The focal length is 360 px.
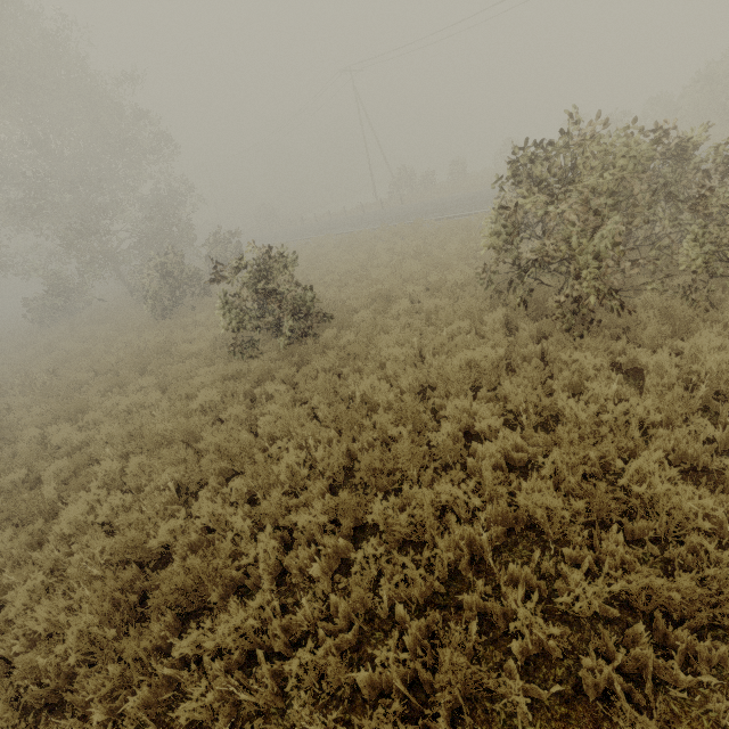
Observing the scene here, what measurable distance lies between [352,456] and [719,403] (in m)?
5.06

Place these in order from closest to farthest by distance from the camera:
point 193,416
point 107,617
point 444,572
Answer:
point 444,572 → point 107,617 → point 193,416

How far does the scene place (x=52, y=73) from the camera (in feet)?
74.2

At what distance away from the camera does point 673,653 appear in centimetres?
275

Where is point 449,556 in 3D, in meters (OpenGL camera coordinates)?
(0.86, -1.95, -3.71)

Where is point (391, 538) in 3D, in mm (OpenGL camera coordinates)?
(319, -2068, -4340)

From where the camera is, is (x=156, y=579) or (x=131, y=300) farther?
(x=131, y=300)

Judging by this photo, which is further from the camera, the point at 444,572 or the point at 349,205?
the point at 349,205

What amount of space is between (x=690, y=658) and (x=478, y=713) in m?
1.70

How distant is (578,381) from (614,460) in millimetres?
1689

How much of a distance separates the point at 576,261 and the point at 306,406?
217 inches

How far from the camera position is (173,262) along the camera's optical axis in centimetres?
1756

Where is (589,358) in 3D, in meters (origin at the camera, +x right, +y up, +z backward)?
(3.44, 0.10, -5.57)

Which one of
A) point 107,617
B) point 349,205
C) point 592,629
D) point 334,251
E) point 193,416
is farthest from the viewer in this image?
point 349,205

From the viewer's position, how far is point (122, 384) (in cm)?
1143

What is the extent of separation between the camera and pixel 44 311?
86.9ft

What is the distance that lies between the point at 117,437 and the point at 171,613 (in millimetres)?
5261

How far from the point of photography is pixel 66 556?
554 centimetres

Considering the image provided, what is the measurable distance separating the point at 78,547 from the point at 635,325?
32.5 feet

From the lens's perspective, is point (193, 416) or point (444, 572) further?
point (193, 416)

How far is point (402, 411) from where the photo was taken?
612 cm
